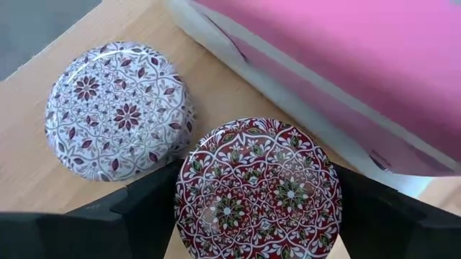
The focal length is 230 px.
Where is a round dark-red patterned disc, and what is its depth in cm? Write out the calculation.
Location: (257, 191)
Endpoints: (176, 188), (340, 188)
Apparent size = 340 − 176 = 164 px
Physical size ≈ 5.8 cm
Distance = focal length × physical size / apparent size = 230 × 5.8 / 164 = 8.1 cm
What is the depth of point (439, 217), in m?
0.056
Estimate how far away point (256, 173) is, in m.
0.081
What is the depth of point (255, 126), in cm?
8.5
